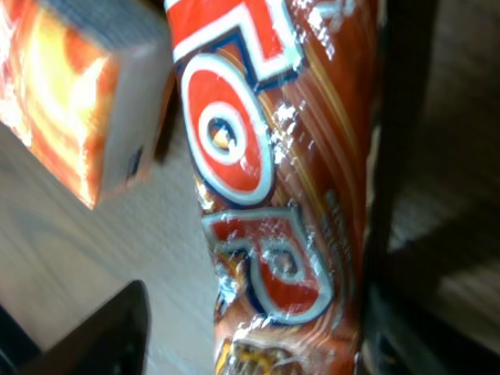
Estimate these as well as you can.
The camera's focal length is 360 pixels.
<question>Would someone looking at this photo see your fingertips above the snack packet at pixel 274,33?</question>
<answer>no</answer>
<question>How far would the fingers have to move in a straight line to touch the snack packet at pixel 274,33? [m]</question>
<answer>0.069 m</answer>
